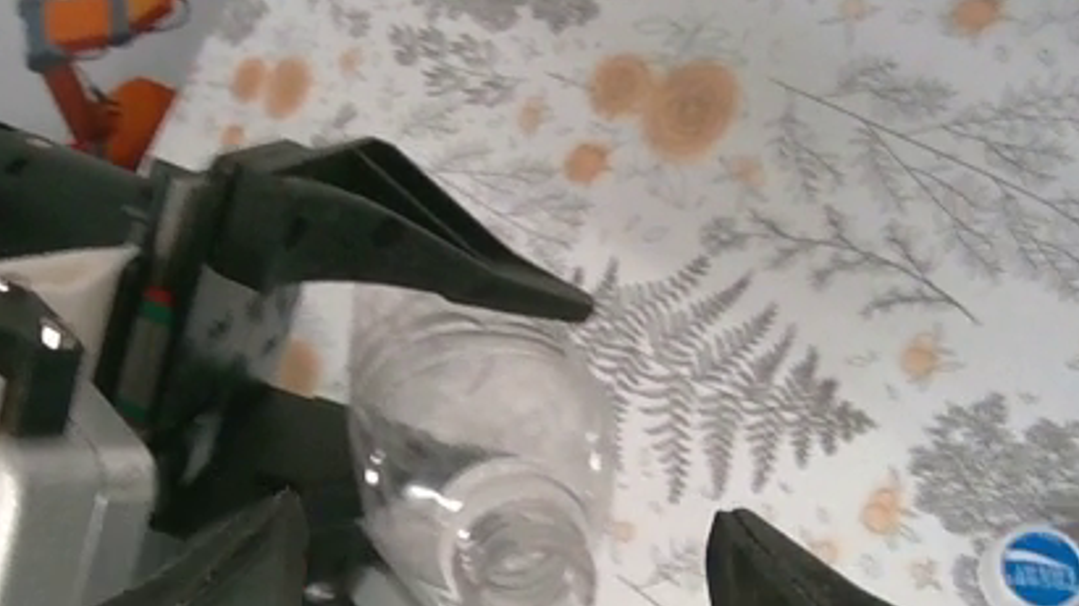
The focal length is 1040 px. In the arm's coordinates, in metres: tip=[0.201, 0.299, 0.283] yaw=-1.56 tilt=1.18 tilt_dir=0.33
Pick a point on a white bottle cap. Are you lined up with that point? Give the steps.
White bottle cap: pixel (1033, 573)
Spot straight below the gripper: (971, 573)
Error right in the image ≈ 0.021 m
Error up in the image ≈ 0.000 m
Image right, in the arm's axes = (cos(yaw), sin(yaw)) = (cos(-1.56), sin(-1.56)) = (0.011, -1.000)
Image up, in the arm's axes = (-sin(yaw), cos(yaw)) = (1.000, 0.011)
Move = error right · image right + error up · image up = 0.021 · (0.011, -1.000) + 0.000 · (1.000, 0.011) = (0.000, -0.021) m
New position = tip + move = (0.201, 0.299) + (0.000, -0.021) = (0.201, 0.278) m
Distance to move = √(0.000² + (-0.021)²) = 0.021 m
Lined up (within 0.02 m)? 0.021 ≥ 0.02, so no
